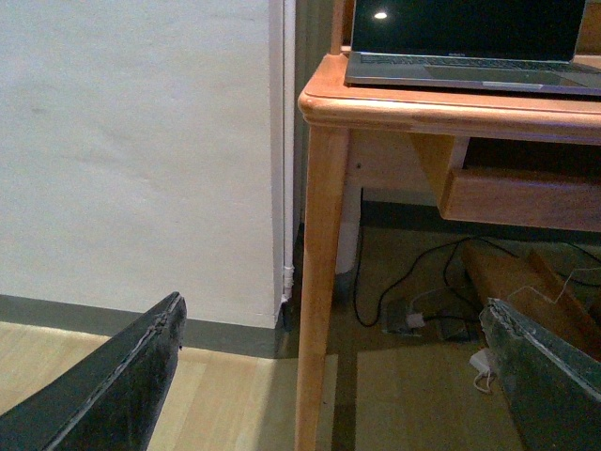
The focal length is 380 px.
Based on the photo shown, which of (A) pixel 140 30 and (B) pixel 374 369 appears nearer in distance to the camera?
(A) pixel 140 30

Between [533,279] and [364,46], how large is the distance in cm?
97.7

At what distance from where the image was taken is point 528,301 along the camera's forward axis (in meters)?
1.071

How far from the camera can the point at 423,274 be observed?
133.8 cm

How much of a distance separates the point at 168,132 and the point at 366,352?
2.475ft

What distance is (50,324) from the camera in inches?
40.95

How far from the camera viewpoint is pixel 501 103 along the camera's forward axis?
0.330 metres

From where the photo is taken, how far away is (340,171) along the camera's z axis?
0.372 m

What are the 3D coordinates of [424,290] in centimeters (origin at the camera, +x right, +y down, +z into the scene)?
(42.1, 20.3, 126.4)

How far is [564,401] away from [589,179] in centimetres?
34.5

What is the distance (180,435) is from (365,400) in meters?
0.435

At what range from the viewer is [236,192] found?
2.476 feet

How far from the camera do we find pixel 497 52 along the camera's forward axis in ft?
1.720

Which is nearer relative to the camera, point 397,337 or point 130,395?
point 130,395

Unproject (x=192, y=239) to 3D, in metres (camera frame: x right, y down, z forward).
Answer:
(-0.238, 0.019, 0.824)

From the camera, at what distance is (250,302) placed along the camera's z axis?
906mm

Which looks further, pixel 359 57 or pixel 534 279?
pixel 534 279

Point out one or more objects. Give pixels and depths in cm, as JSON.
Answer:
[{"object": "laptop", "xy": [470, 48], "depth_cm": 52.7}, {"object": "counter leg", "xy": [319, 283], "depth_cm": 45.1}, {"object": "floor", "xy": [404, 390], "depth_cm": 93.3}]
